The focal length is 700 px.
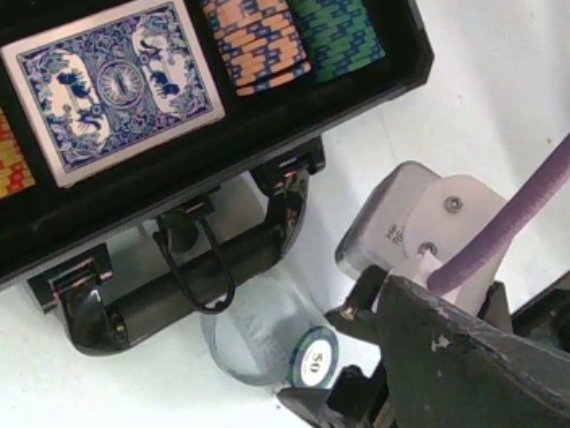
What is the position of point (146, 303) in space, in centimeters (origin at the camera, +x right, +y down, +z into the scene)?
(-6.5, 4.2, 32.0)

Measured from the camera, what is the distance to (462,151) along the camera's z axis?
460 millimetres

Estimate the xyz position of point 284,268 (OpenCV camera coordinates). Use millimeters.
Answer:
(-2, 30, 386)

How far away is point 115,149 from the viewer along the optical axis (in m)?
0.307

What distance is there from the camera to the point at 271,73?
13.11 inches

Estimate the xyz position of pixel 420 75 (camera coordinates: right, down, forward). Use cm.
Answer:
(6.8, -7.2, 37.3)

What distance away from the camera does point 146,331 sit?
0.322 meters

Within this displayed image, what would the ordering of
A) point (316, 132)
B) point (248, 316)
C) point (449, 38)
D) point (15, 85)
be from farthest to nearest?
1. point (449, 38)
2. point (248, 316)
3. point (316, 132)
4. point (15, 85)

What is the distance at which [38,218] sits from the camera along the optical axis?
279 millimetres

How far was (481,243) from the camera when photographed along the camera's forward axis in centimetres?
22.6

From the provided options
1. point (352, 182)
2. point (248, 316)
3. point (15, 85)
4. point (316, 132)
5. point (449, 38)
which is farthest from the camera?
point (449, 38)

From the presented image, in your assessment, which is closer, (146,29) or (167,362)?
(146,29)

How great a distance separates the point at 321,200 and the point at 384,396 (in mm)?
153

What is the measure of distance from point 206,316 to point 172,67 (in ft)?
0.417

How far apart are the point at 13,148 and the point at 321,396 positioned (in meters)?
0.181

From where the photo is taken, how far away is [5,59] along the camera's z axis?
281 millimetres

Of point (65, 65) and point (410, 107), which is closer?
point (65, 65)

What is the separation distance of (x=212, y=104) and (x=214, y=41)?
0.032 m

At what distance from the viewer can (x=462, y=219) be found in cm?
23.8

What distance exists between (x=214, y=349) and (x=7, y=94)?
164 mm

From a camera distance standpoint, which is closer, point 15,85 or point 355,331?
point 15,85

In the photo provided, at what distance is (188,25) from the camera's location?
1.071 ft

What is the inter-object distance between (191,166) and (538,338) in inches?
11.53
